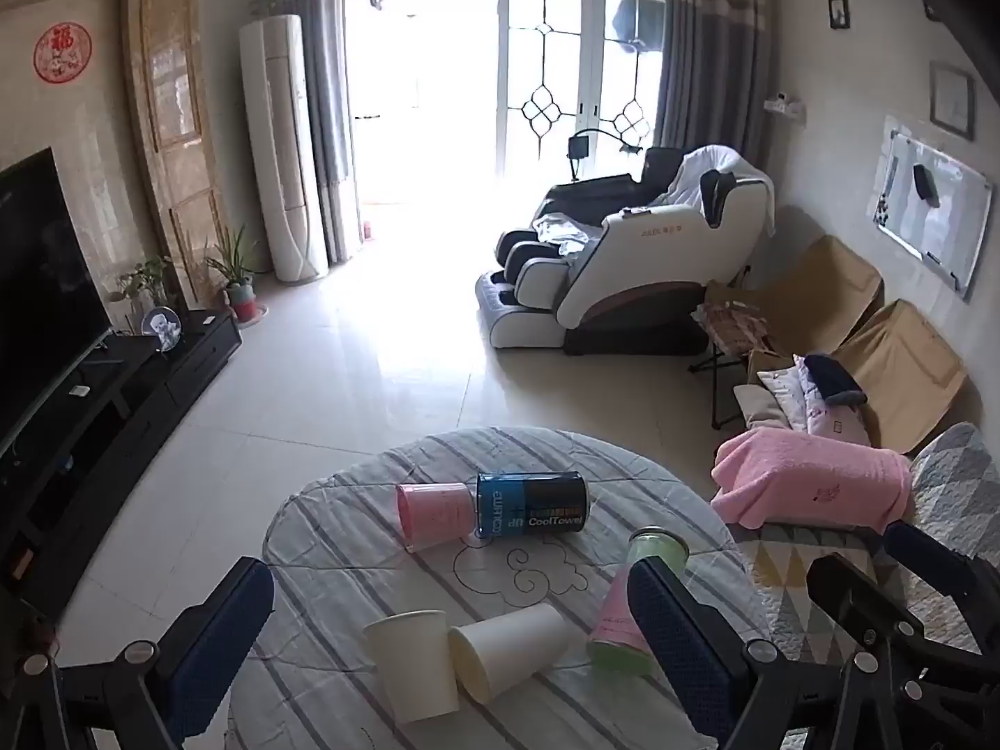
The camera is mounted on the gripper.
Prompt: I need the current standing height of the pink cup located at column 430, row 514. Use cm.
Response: 6.4 cm

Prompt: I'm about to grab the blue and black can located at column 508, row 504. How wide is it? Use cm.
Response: 6.0 cm

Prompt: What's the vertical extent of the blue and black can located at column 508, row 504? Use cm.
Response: 6.0 cm

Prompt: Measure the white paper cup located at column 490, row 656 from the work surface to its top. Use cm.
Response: 7.0 cm

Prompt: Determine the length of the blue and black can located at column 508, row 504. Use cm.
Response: 11.2 cm

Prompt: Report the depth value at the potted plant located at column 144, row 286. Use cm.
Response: 154.8 cm

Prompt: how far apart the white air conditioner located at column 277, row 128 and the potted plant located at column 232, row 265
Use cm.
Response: 83.4 cm

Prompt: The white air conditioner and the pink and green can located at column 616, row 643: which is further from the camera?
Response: The white air conditioner

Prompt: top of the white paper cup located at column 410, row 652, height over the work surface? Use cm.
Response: 6.5 cm

